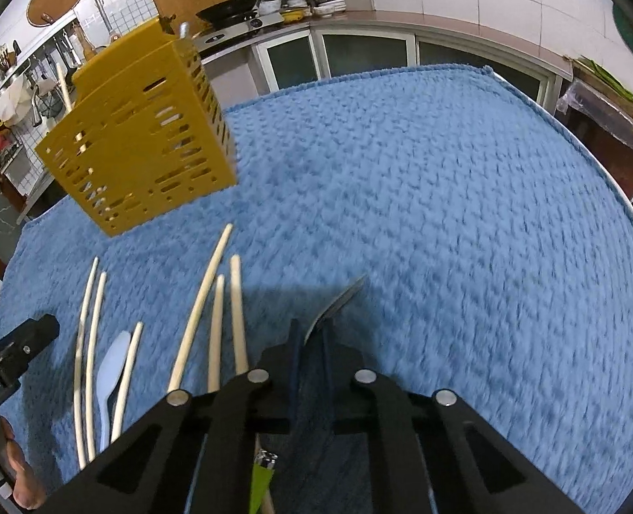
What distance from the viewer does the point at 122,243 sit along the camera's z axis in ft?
0.640

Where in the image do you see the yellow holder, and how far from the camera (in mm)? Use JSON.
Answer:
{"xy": [137, 147], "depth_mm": 150}

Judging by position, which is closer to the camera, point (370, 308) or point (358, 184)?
point (370, 308)

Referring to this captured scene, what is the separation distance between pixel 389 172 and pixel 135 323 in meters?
0.211

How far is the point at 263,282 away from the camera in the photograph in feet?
0.487

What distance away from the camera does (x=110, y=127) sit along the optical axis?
12.8 cm

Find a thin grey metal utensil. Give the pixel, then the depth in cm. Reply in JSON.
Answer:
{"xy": [338, 303], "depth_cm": 13.3}

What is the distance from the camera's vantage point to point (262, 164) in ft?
0.695

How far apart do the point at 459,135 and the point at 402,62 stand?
858 mm

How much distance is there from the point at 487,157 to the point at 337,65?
1.175 m

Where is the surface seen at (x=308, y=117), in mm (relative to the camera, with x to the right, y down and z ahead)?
(-7, -145, 246)

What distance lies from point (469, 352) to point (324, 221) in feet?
0.376

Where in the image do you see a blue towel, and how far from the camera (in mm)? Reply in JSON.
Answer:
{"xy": [437, 212], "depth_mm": 154}

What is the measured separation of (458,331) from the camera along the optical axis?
0.372 feet

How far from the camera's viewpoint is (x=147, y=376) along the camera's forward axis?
12.5 centimetres

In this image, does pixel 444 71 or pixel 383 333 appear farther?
pixel 444 71

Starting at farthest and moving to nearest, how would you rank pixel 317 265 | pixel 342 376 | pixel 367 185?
pixel 367 185
pixel 317 265
pixel 342 376

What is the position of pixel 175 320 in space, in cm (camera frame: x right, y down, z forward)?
(-8.7, 4.0, 14.3)

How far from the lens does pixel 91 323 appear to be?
0.502 feet

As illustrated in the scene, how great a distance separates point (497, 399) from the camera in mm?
90
